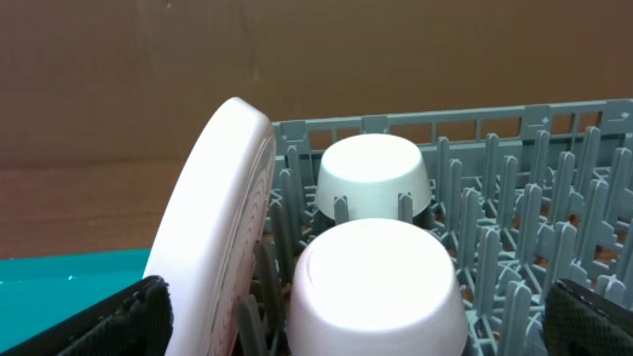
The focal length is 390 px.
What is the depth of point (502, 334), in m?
0.24
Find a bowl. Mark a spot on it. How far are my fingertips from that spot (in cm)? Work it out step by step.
Where the fingertips would meet: pixel (355, 298), depth ≈ 9.5 cm
Bowl: pixel (377, 313), depth ≈ 20.7 cm
Ahead = object depth − fingertip depth = 20.7 − 9.5 = 11.2 cm
Right of the fingertips ≈ 1.1 cm
Down from the fingertips ≈ 4.9 cm
Straight-line distance = √(ahead² + right² + down²) = √(11.2² + 1.1² + 4.9²) = 12.3 cm
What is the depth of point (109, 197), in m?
0.53
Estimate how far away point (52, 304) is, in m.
0.35
